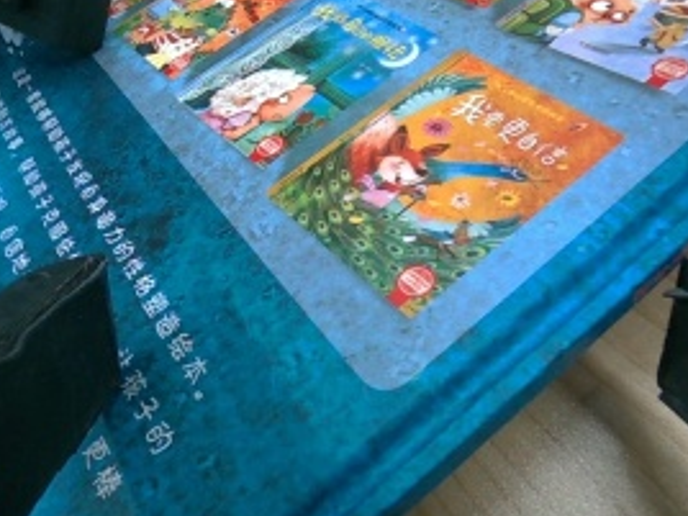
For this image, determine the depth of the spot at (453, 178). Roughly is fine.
The spot at (453, 178) sits about 0.10 meters away.
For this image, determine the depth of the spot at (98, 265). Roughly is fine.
The spot at (98, 265) sits about 0.08 meters away.
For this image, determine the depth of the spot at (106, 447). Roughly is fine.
The spot at (106, 447) sits about 0.08 meters away.
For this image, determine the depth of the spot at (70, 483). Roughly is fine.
The spot at (70, 483) sits about 0.08 meters away.
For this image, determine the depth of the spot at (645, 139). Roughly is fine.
The spot at (645, 139) sits about 0.09 meters away.
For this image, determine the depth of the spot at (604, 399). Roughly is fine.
The spot at (604, 399) sits about 0.12 meters away.
